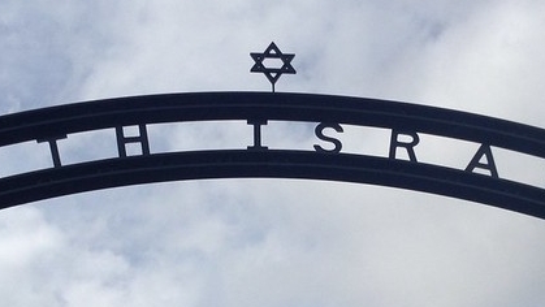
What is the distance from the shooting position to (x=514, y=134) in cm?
1121

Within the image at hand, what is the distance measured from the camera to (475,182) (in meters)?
11.2

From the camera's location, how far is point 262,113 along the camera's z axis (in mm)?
11235

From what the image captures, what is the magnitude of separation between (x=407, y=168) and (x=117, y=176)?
3395mm

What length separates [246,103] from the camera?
11.2 m

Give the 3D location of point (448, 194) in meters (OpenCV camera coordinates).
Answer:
(2.07, 0.48, 11.31)

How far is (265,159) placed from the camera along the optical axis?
11268 mm

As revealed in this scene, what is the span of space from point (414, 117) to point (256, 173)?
6.44 feet

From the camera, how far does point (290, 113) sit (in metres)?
11.3

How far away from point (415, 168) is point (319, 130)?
1.22 meters

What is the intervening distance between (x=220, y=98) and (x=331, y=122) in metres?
1.35

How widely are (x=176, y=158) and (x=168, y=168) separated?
0.15 meters

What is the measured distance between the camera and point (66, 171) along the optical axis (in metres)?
11.0

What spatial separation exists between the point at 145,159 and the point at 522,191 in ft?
14.5

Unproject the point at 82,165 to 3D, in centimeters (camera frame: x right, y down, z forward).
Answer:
(-221, 14, 1109)

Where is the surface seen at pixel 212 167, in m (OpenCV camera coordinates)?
(-0.70, 0.16, 11.23)

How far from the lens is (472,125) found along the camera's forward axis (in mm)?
11223

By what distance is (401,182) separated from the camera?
36.9 feet
